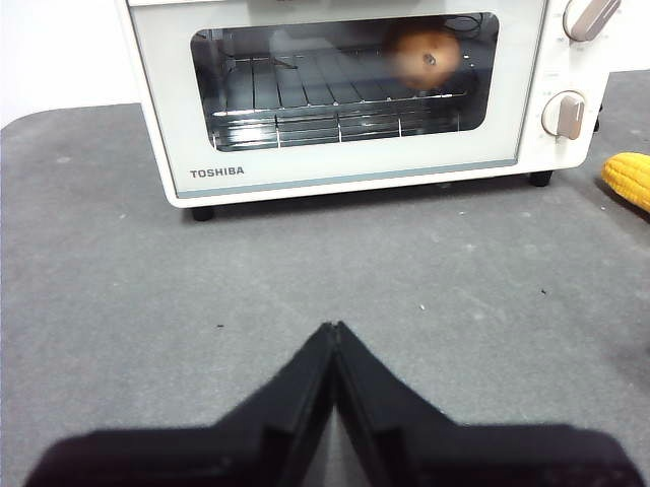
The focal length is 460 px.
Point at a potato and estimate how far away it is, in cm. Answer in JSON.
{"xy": [427, 58], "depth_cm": 34.6}
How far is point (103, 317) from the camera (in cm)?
30.7
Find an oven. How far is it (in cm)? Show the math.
Location: (344, 176)
Edge pixels: (143, 110), (599, 110)
Size in the image = 599 − 143 = 456 px
True size ≈ 35.7 cm
Depth = focal length × true size ÷ size in the image = 460 × 35.7 ÷ 456 = 36.0 cm
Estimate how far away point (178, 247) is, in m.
0.373
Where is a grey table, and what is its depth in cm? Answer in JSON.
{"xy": [152, 293], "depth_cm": 32.6}
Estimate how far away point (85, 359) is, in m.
0.277
